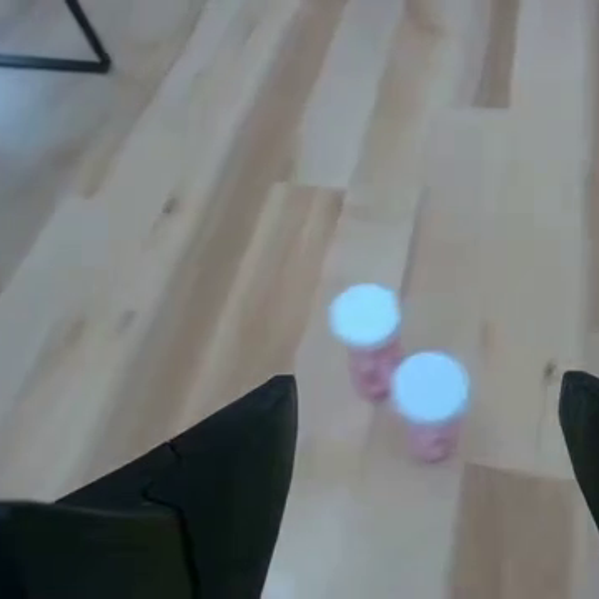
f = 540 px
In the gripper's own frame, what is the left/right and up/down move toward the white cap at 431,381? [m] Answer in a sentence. To line the gripper up with the white cap at 431,381 in its own frame, it should move 0.008 m to the right and 0.033 m down.
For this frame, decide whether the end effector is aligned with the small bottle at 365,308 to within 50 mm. yes
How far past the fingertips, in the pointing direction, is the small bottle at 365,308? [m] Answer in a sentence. The approach-axis offset between the TCP and the small bottle at 365,308 is 0.094 m.
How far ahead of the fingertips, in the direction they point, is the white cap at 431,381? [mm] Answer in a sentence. Only counting the approach direction, the white cap at 431,381 is forward of the fingertip plane by 70 mm.
